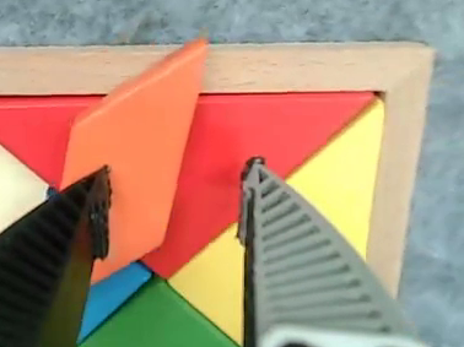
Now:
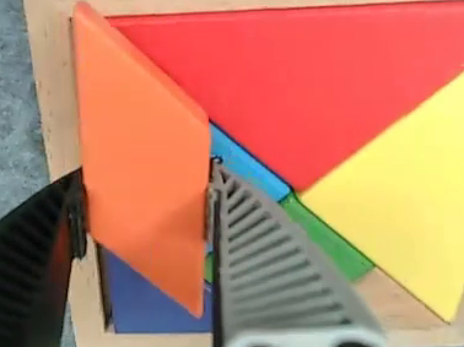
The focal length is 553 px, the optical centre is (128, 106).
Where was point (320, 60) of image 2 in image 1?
[224, 151]
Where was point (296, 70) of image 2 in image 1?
[200, 158]
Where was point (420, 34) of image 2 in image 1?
[316, 136]
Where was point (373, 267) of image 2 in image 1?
out of view
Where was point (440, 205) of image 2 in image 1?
hidden
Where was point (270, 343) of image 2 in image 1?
on the gripper
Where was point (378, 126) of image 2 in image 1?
hidden
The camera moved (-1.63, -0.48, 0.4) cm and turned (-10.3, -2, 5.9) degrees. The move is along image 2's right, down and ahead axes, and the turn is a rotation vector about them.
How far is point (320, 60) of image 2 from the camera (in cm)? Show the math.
Match in image 1: (224, 151)
Lens distortion: small
Without the rotation = (224, 151) rotated by (10.3, 2, -5.9) degrees = (243, 40)
Disparity in x = 243 - 320 = -77 px
Pixels from centre = 243 - 128 = 115 px
Depth = (focal length × move right - pixels from centre × move ahead) / disparity = (553 × (-1.63) - 115 × 0.4) / (-77) = (-901.39 - 46) / (-77) = -947.39 / (-77) = 12.3 cm
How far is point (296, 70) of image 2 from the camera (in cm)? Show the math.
Match in image 1: (200, 158)
Lens distortion: small
Without the rotation = (200, 158) rotated by (10.3, 2, -5.9) degrees = (220, 50)
Disparity in x = 220 - 296 = -76 px
Pixels from centre = 220 - 128 = 92 px
Depth = (focal length × move right - pixels from centre × move ahead) / disparity = (553 × (-1.63) - 92 × 0.4) / (-76) = (-901.39 - 36.8) / (-76) = -938.19 / (-76) = 12.3 cm
